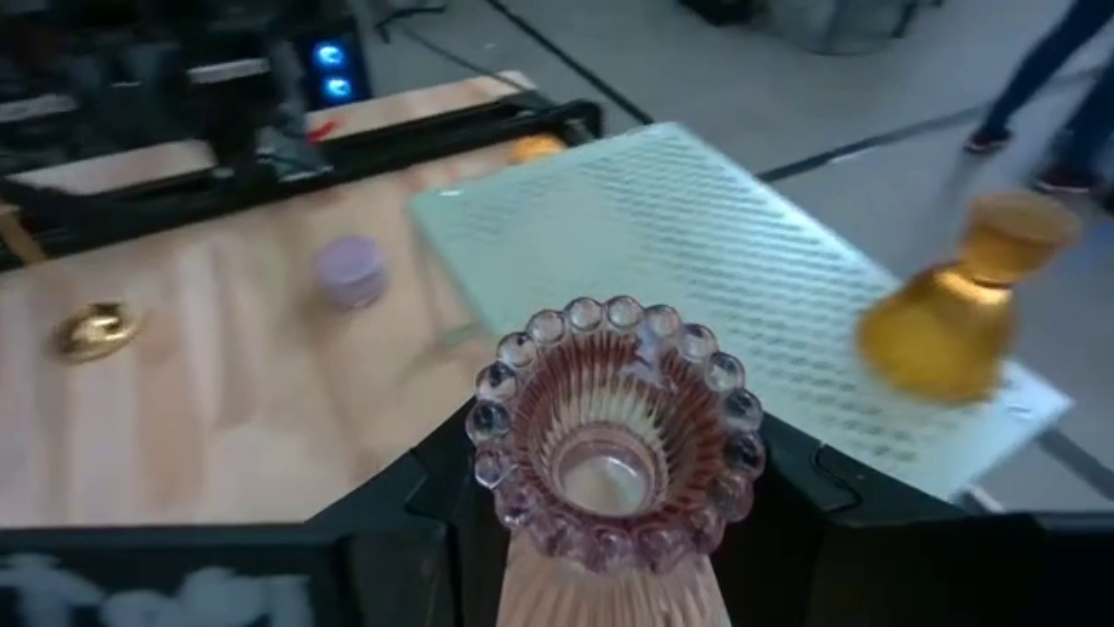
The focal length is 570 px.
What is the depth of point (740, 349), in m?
0.30
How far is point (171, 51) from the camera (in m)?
0.38
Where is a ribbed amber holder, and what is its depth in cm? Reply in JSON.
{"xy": [937, 328], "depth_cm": 26.8}
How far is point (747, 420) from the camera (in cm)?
7.8
